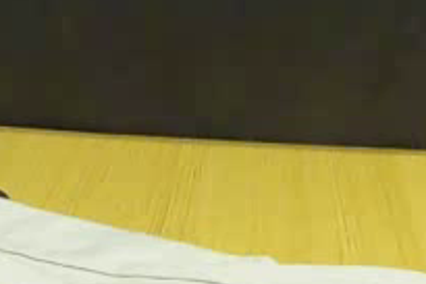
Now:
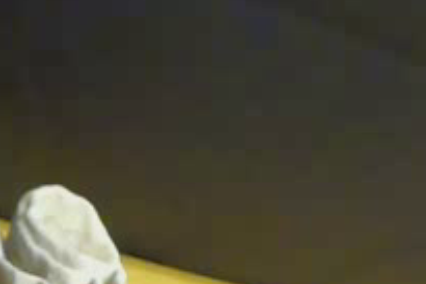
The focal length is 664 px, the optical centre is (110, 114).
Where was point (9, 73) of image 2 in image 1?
out of view
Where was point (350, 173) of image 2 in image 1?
out of view
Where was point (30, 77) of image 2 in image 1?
out of view
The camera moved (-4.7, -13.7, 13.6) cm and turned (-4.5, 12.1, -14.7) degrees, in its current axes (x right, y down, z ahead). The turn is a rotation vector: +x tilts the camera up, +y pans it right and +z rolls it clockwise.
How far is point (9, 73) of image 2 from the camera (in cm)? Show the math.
In image 1: out of view, so can't triangulate
Depth ≈ 32.9 cm
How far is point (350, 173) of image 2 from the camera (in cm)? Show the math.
In image 1: out of view, so can't triangulate
Depth ≈ 33.9 cm
